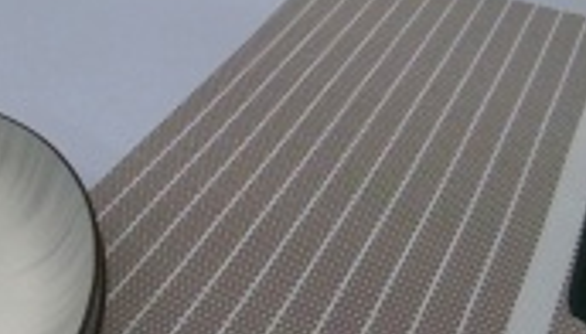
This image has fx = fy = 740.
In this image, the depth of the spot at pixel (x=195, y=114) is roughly 32.0 cm.
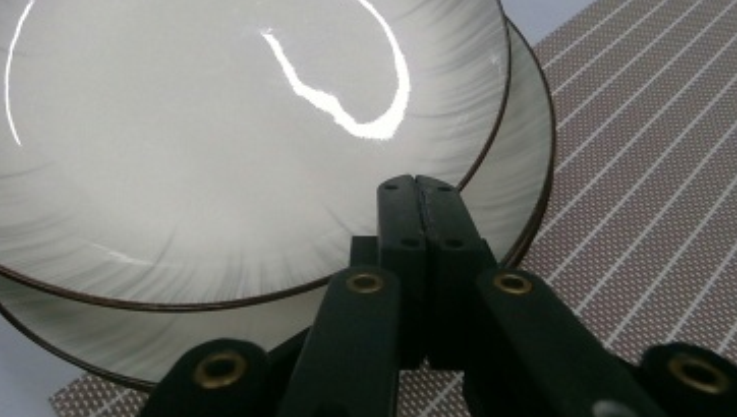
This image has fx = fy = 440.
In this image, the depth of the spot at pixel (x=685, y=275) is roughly 14.9 cm.
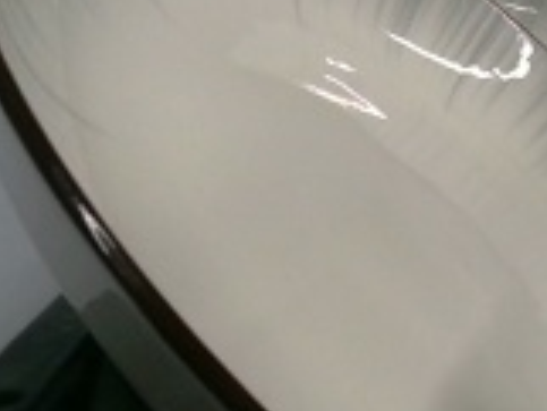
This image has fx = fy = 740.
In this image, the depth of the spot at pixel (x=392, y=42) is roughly 20.0 cm.
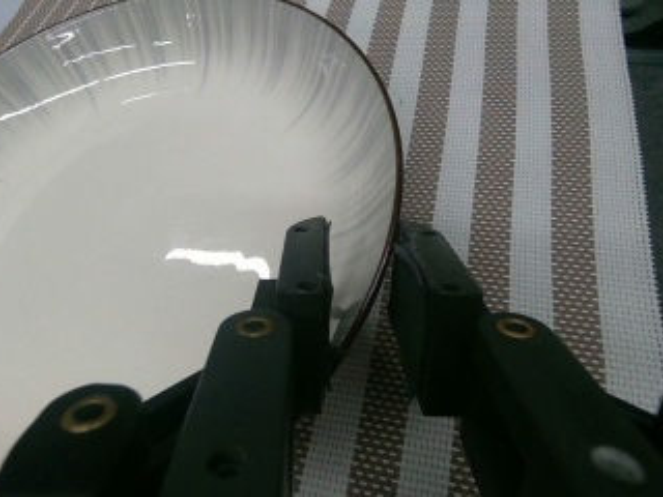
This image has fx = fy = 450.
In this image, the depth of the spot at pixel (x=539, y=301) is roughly 12.0 cm.
